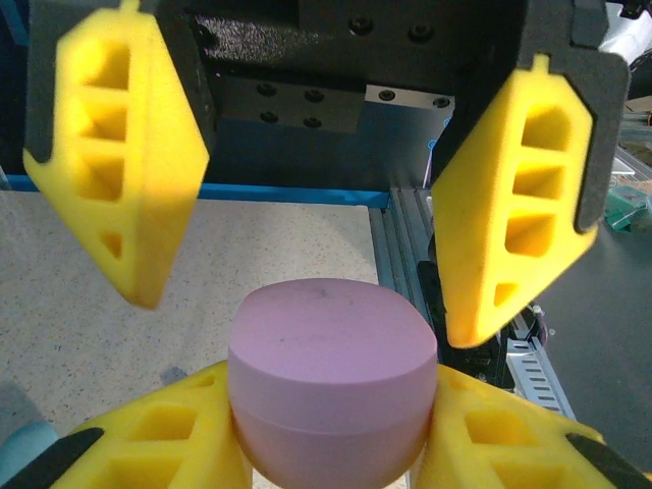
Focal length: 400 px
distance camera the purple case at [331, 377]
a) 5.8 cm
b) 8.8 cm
a
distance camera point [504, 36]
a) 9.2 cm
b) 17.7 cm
a
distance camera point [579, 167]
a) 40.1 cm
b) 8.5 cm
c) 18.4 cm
b
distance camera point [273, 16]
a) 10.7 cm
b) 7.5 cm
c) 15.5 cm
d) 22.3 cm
a
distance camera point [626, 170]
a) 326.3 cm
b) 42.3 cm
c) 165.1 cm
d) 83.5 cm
d
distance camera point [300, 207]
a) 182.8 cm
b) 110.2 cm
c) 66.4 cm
c
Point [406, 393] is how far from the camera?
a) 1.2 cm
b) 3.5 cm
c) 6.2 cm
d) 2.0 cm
c
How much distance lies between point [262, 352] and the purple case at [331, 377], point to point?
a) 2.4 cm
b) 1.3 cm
b
